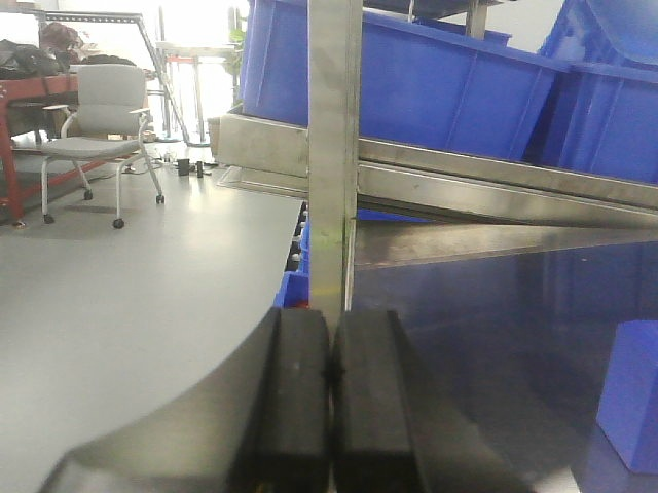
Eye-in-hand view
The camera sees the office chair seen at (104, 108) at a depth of 2.778 m.
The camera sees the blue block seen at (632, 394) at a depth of 0.277 m.
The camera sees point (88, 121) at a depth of 2.784 m.
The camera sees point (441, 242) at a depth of 0.601 m.
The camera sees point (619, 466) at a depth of 0.281 m.
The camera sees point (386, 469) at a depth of 0.071 m.
